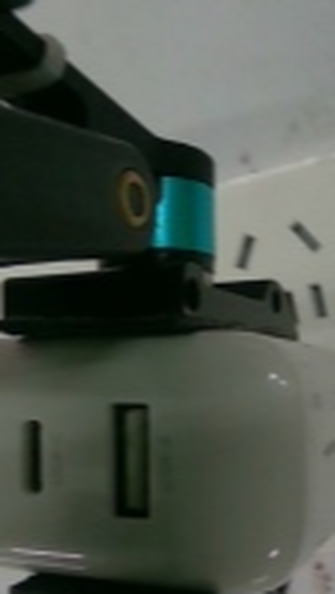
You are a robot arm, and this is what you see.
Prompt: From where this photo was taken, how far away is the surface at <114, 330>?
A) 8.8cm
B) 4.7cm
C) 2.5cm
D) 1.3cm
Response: A) 8.8cm

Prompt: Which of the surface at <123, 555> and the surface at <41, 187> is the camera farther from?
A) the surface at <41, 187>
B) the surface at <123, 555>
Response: B) the surface at <123, 555>

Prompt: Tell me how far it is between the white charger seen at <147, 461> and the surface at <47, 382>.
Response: 1.8cm

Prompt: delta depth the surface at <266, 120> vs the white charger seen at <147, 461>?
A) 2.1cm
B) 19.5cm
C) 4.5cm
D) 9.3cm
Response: D) 9.3cm

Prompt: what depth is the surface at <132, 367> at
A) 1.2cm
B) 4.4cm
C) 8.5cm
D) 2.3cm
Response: C) 8.5cm

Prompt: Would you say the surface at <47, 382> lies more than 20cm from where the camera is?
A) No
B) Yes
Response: A) No

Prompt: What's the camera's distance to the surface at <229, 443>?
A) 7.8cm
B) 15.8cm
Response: A) 7.8cm

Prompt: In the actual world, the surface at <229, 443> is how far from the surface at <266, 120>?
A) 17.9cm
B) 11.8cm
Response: B) 11.8cm

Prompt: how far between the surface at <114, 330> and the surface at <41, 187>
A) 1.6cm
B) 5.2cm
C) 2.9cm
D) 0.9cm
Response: C) 2.9cm

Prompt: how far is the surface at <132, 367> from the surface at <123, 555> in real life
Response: 2.4cm

